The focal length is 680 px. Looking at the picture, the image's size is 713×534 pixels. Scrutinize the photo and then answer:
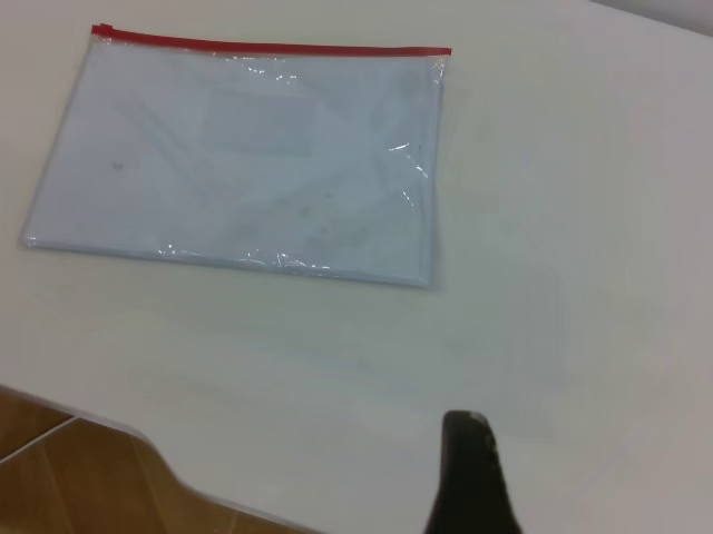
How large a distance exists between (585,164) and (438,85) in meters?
0.148

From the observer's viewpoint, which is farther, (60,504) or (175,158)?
(60,504)

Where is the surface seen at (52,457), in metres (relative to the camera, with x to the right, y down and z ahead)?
(-0.484, 0.302, 1.112)

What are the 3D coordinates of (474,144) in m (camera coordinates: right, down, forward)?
(0.107, -0.112, 0.589)

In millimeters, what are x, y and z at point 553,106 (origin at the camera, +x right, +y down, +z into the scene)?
(183, -151, 617)

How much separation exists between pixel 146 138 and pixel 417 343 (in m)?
0.281

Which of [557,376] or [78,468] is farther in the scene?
[78,468]

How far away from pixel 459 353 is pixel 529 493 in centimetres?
10.5

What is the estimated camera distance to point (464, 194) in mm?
564

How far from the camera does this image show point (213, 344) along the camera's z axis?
48.5 cm

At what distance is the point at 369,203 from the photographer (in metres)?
0.552

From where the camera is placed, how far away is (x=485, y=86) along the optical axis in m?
0.622

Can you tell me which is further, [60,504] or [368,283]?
[60,504]

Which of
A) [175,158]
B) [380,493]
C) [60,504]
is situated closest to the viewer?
[380,493]

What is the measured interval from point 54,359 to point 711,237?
1.699 feet

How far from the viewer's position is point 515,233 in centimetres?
54.9

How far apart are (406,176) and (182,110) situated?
0.655 ft

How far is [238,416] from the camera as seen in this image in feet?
1.517

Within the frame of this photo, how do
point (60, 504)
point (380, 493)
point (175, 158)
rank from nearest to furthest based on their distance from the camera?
point (380, 493), point (175, 158), point (60, 504)

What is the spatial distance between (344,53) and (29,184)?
29.4 cm

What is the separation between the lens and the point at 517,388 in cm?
48.7

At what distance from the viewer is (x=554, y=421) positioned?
0.479 m

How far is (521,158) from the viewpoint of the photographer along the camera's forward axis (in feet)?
1.923
